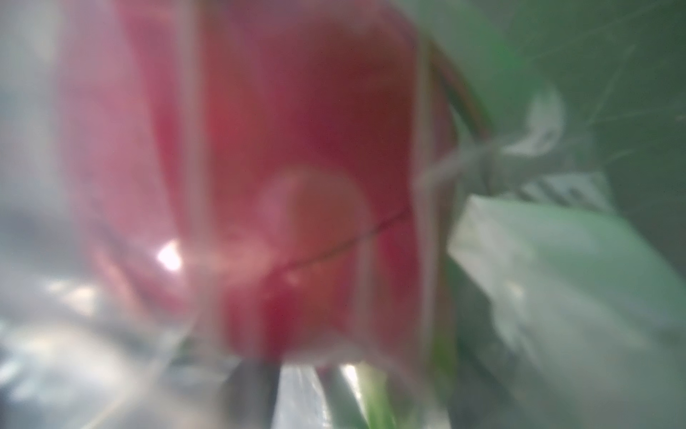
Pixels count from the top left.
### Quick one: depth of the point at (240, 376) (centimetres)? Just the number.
7.2

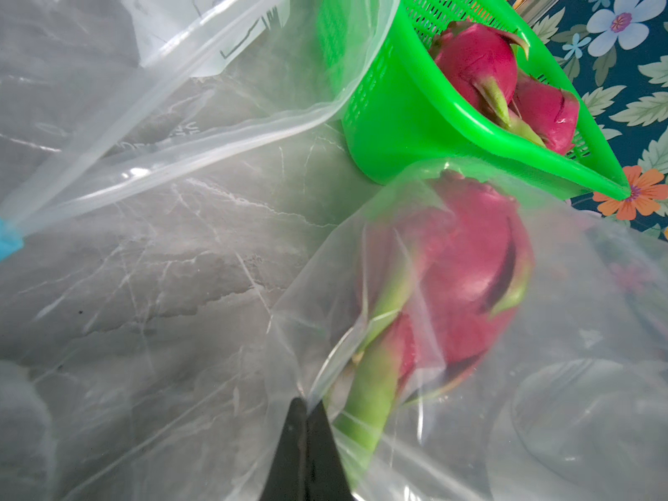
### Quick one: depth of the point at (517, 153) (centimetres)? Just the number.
18.4

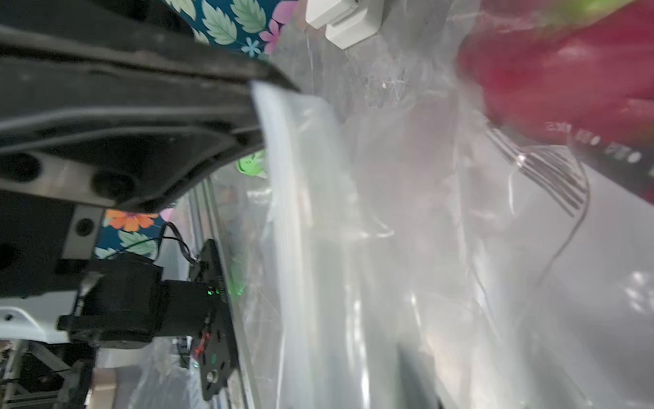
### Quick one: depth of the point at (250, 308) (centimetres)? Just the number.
39.5

